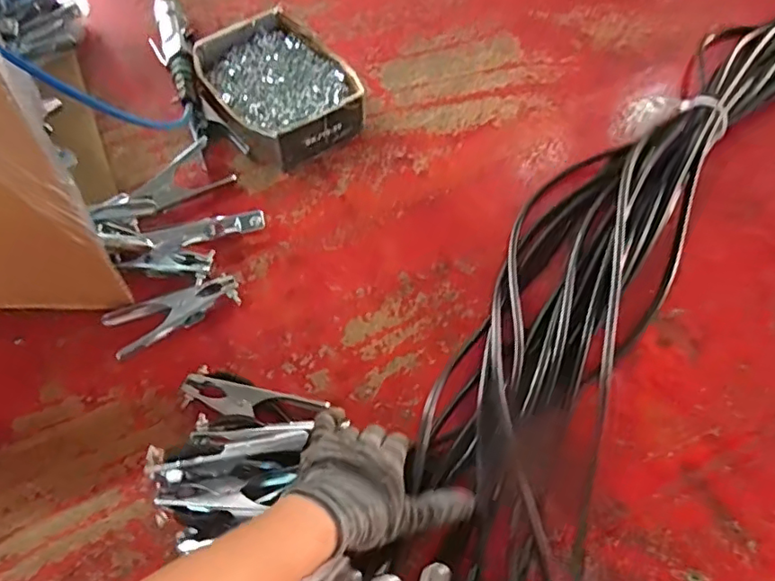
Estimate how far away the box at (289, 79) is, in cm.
68.7
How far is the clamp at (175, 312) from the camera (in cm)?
57.1
